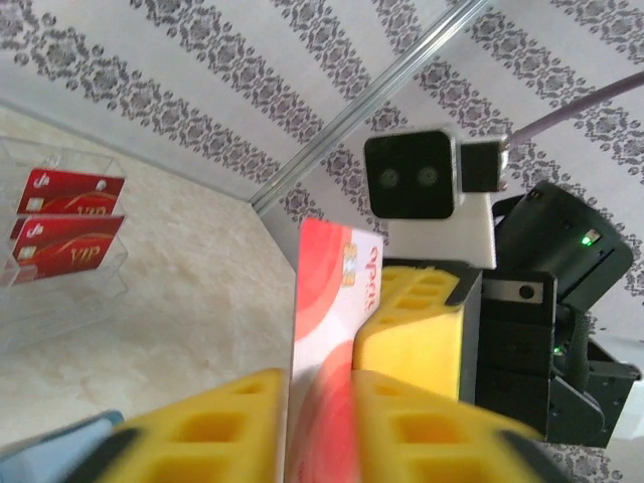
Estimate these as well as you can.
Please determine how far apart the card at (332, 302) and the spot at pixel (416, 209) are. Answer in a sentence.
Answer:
distance from the card at (332, 302) to the spot at pixel (416, 209) is roughly 10.3 cm
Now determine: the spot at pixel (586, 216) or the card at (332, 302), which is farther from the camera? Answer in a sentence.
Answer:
Out of the spot at pixel (586, 216) and the card at (332, 302), the one further from the camera is the spot at pixel (586, 216).
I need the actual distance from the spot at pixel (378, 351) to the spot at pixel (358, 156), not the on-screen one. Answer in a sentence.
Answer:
The vector from the spot at pixel (378, 351) to the spot at pixel (358, 156) has a length of 79.8 cm.
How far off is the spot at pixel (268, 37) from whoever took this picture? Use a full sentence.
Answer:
The distance between the camera and the spot at pixel (268, 37) comes out to 61.7 cm.
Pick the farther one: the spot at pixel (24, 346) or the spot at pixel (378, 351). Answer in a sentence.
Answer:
Comparing the spot at pixel (24, 346) with the spot at pixel (378, 351), the object at greater depth is the spot at pixel (24, 346).
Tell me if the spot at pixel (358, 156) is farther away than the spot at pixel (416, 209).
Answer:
yes
